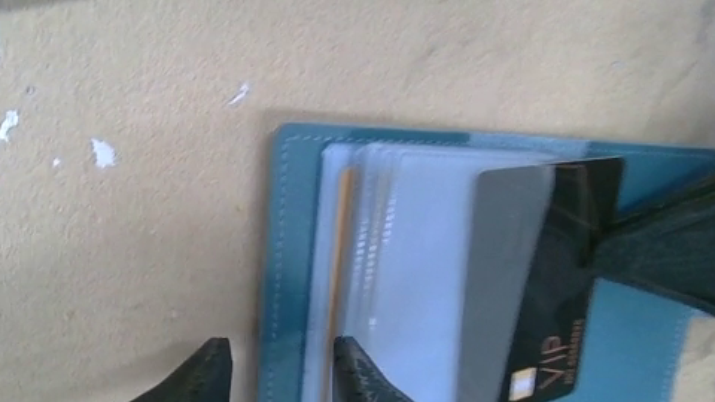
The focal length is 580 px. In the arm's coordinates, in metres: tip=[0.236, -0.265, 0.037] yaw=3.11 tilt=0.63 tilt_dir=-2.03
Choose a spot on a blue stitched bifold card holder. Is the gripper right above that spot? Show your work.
Blue stitched bifold card holder: at (292, 262)
Where the gripper would land: (268, 328)
Offset right in the picture ≈ 0.006 m
Offset up in the picture ≈ 0.019 m
Picture right, in the arm's axes = (cos(yaw), sin(yaw)) = (cos(3.11), sin(3.11)) = (-1.000, 0.032)
Picture up, in the arm's axes = (-sin(yaw), cos(yaw)) = (-0.032, -1.000)
Move = offset right * picture right + offset up * picture up = 0.006 * (-1.000, 0.032) + 0.019 * (-0.032, -1.000) = (-0.007, -0.019) m
Goal = tip + move = (0.236, -0.265) + (-0.007, -0.019) = (0.229, -0.284) m
Distance to move = sqrt((-0.007)^2 + (-0.019)^2) = 0.02025 m
Lined up (within 0.02 m)? 0.02025 >= 0.02, so no
